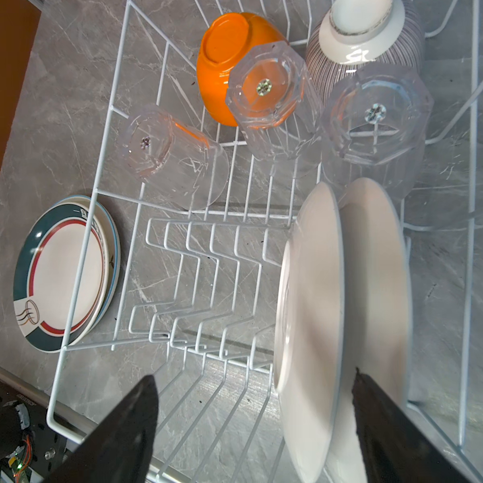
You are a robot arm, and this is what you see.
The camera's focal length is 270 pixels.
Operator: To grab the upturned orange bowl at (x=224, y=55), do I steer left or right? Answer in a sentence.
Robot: To reach the upturned orange bowl at (x=224, y=55), the hand has to go left.
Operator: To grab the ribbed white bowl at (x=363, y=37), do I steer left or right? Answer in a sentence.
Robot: To reach the ribbed white bowl at (x=363, y=37), the hand has to go right.
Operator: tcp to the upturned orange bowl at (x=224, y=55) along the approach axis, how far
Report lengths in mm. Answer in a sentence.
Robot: Along the tool axis, the upturned orange bowl at (x=224, y=55) sits beyond the tool tip by 261 millimetres.
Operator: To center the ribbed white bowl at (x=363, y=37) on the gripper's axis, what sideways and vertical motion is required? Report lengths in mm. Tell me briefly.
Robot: Shift 92 millimetres to the right and 122 millimetres up.
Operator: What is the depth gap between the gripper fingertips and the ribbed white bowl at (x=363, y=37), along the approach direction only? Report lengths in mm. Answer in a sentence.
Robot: The ribbed white bowl at (x=363, y=37) lies ahead of the gripper tips, along the gripper axis, by 202 millimetres.
